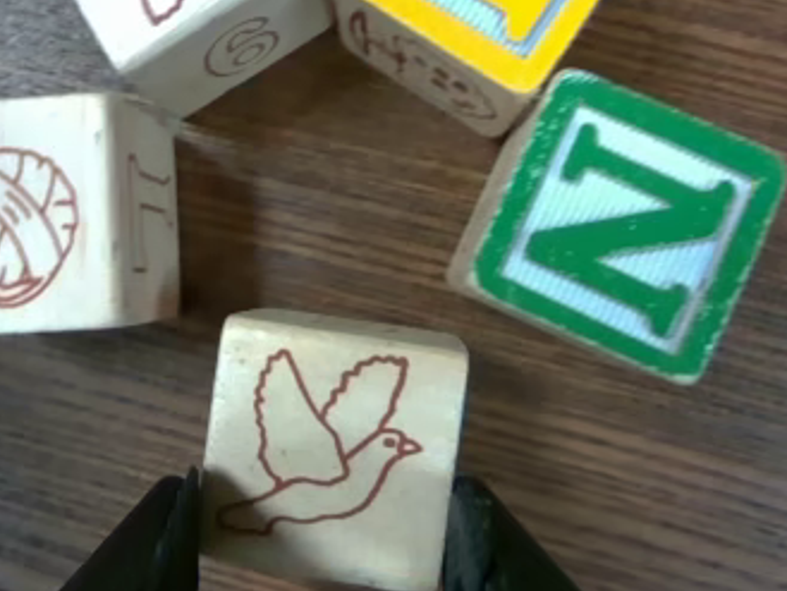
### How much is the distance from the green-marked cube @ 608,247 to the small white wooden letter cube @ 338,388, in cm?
The distance is about 3.6 centimetres.

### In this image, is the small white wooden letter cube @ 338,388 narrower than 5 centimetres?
yes

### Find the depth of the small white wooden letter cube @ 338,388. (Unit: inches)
Its depth is about 3.7 inches.

